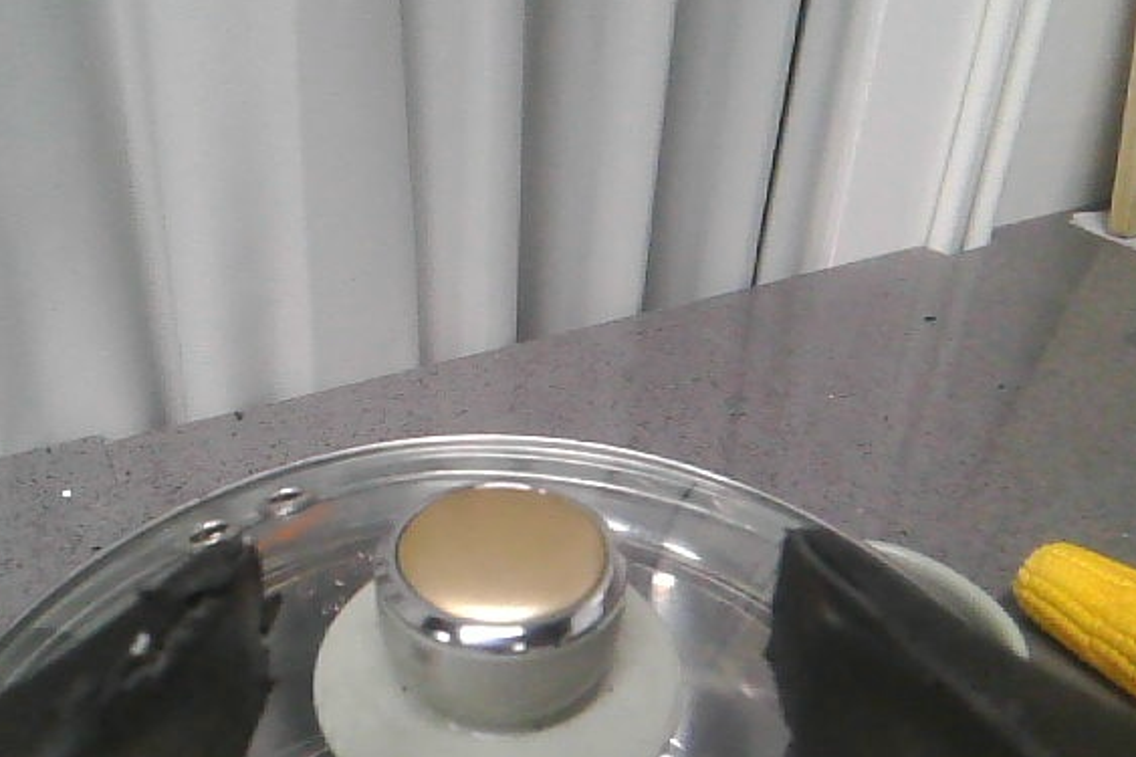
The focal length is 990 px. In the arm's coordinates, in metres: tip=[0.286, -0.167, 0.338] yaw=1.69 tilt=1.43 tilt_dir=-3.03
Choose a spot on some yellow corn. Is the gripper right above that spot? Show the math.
Yellow corn: pixel (1096, 604)
Spot straight below the gripper: below the picture
Error right in the picture ~ 0.253 m
Error up in the picture ~ 0.228 m
Picture right, in the arm's axes = (cos(yaw), sin(yaw)) = (cos(1.69), sin(1.69)) = (-0.119, 0.993)
Picture up, in the arm's axes = (-sin(yaw), cos(yaw)) = (-0.993, -0.119)
Move = error right * picture right + error up * picture up = 0.253 * (-0.119, 0.993) + 0.228 * (-0.993, -0.119) = (-0.257, 0.224) m
Target = tip + move = (0.286, -0.167) + (-0.257, 0.224) = (0.029, 0.057) m
Distance to move = sqrt((-0.257)**2 + 0.224**2) = 0.341 m
Lined up (within 0.02 m)? 0.341 >= 0.02, so no
